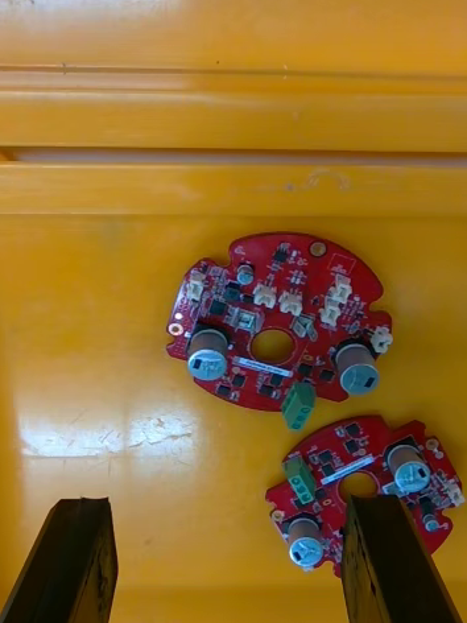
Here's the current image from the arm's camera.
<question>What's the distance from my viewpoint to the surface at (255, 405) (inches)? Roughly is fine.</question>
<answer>~10 inches.</answer>
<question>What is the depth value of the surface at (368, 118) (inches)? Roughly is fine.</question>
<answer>~5 inches.</answer>
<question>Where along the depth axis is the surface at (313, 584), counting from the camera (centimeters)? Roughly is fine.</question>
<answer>~30 centimeters.</answer>
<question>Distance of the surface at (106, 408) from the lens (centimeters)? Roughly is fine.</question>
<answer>~25 centimeters.</answer>
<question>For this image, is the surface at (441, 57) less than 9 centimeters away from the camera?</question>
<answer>No.</answer>
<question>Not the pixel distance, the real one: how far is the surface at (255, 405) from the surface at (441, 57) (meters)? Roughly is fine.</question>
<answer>~0.17 meters.</answer>
